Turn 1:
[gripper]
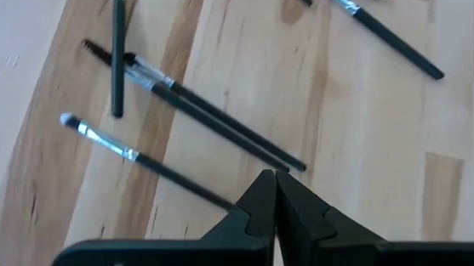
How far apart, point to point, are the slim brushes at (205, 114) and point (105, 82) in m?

0.068 m.

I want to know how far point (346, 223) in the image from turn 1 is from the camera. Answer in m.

0.064 m.

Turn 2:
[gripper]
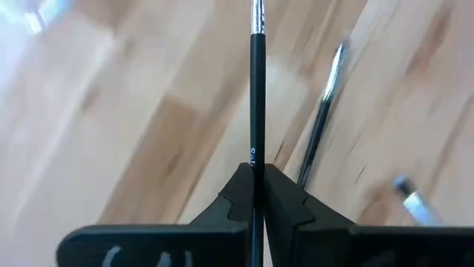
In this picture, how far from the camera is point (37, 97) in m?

0.145 m.

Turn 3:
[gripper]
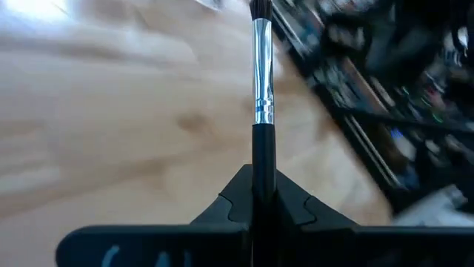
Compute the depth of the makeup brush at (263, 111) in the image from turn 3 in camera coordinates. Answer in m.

0.087 m.

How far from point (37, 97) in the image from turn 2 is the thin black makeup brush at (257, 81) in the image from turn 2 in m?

0.140 m.

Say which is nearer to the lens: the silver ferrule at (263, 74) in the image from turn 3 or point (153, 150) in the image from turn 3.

The silver ferrule at (263, 74) in the image from turn 3.

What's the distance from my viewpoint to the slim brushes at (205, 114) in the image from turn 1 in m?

0.183 m.

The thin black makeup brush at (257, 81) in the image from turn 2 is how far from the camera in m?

0.096 m.

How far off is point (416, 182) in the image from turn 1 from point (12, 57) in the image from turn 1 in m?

0.283 m.

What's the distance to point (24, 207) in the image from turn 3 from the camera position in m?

0.112 m.

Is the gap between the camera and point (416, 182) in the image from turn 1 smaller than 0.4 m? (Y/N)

Y.

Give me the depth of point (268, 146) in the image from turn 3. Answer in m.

0.084 m.

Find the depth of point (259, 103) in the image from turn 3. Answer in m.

0.088 m.

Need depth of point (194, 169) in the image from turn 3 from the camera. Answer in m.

0.192 m.

